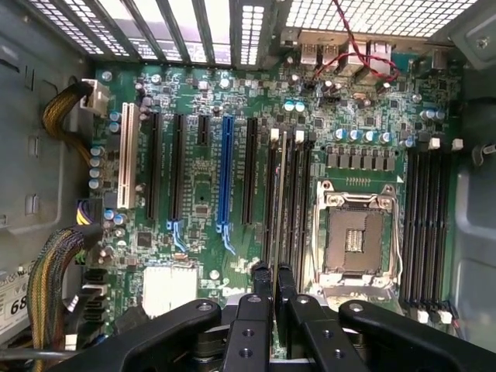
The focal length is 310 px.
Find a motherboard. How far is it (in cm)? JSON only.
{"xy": [225, 170], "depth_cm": 25.7}
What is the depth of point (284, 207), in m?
0.266
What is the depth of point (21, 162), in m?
0.189
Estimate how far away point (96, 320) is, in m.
0.257
